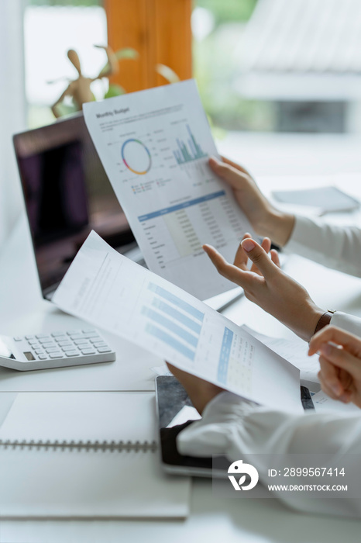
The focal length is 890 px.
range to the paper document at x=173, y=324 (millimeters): 903
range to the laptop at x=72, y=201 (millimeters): 1372
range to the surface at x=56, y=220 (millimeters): 1310
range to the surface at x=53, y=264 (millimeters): 1285
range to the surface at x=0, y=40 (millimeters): 1690
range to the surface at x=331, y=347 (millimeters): 885
